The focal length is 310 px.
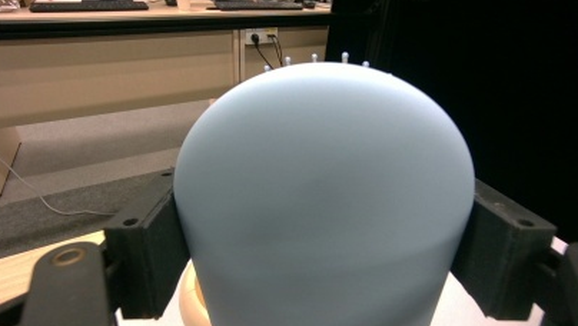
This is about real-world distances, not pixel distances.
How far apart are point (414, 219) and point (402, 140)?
1.9cm

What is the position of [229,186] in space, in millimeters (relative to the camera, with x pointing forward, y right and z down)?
(71, -14, 5)

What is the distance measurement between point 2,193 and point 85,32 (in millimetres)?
1142

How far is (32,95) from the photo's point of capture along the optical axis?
50.72 inches

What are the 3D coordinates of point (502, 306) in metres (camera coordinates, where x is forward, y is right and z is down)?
(0.072, 0.049, 0.033)

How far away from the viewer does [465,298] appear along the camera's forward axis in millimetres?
355

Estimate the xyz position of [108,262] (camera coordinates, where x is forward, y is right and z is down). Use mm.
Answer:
(68, -40, 22)

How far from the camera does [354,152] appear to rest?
68 millimetres

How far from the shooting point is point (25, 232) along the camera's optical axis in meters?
1.267

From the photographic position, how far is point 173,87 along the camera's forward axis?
61.93 inches

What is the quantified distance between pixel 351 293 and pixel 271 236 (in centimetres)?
2.4

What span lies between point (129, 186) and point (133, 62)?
60.7cm

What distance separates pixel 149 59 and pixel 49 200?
31.99 inches

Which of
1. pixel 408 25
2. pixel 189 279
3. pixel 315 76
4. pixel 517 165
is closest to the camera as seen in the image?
pixel 315 76

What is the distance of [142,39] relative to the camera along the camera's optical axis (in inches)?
54.58

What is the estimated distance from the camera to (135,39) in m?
1.372

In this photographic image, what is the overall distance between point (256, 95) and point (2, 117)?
171.6cm

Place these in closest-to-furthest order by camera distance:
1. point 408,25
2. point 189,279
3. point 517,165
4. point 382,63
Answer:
point 189,279 → point 517,165 → point 408,25 → point 382,63

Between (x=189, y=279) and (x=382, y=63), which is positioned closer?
(x=189, y=279)

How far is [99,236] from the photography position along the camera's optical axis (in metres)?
0.419

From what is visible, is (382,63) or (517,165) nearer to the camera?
(517,165)

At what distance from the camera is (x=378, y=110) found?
6.8cm

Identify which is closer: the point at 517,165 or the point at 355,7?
the point at 517,165
